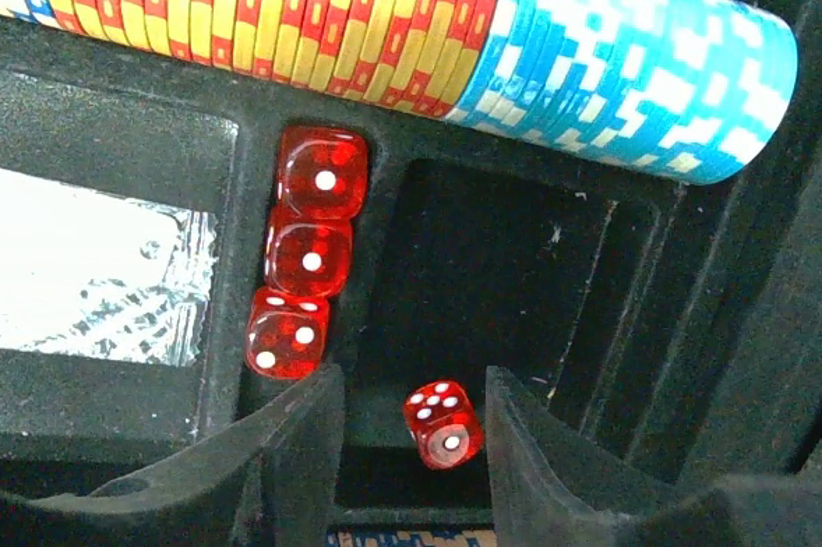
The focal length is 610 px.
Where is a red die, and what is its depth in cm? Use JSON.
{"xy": [289, 318], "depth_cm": 14.0}
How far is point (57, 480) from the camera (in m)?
0.14
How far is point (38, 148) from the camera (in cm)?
12.4
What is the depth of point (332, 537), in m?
0.16
